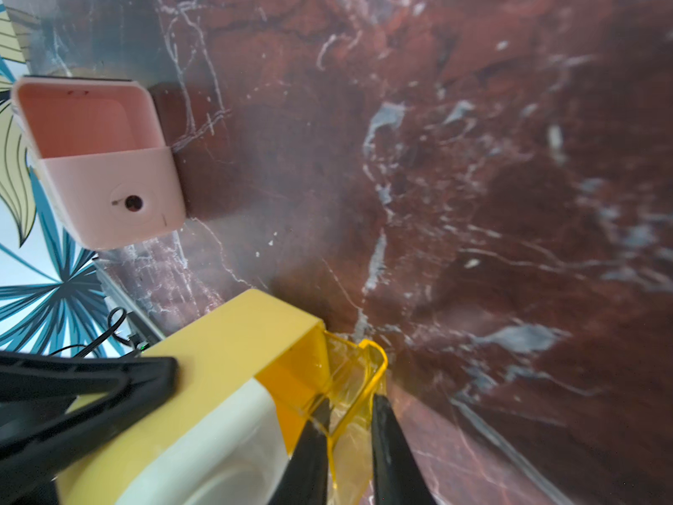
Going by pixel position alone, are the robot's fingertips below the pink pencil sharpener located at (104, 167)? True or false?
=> True
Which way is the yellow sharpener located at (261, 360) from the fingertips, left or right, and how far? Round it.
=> 3 cm to the left
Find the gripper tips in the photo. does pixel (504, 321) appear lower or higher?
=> Higher
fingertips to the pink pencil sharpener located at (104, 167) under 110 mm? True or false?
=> False
